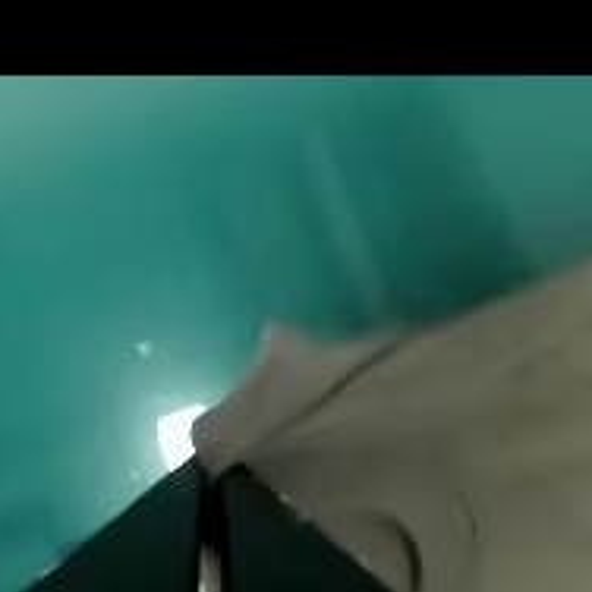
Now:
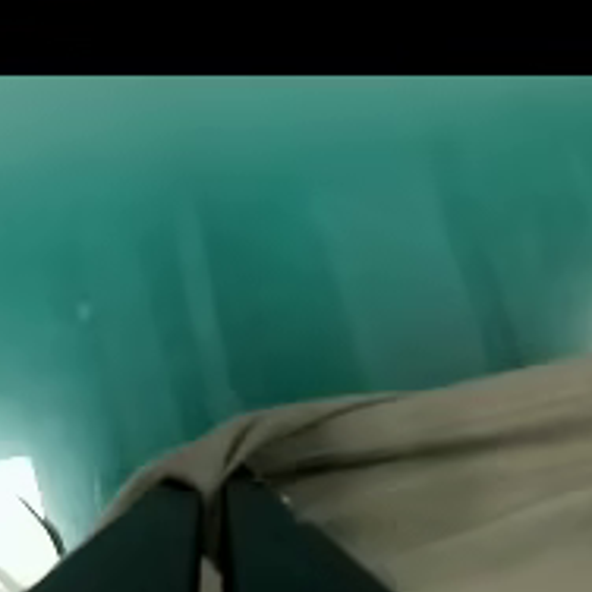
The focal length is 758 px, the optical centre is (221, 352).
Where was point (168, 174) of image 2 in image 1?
[186, 169]
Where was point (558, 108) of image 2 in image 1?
out of view
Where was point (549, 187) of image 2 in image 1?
out of view
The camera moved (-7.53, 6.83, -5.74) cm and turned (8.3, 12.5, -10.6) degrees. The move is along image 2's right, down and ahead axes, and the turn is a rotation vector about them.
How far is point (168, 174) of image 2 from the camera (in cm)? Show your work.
Same point in image 1: (186, 169)
Lens distortion: small
With the camera's turn undone = (186, 169) rotated by (-8.3, -12.5, 10.6) degrees = (44, 259)
Parallax in x = 44 - 168 = -124 px
Pixels from centre = 44 - 221 = -177 px
Depth = (focal length × move right - pixels from centre × move ahead) / parallax = (758 × (-7.53) - (-177) × (-5.74)) / (-124) = (-5707.74 - 1015.98) / (-124) = -6723.72 / (-124) = 54.2 cm
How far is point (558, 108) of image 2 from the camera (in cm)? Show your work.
Same point in image 1: out of view, so can't triangulate
Depth ≈ 56.1 cm
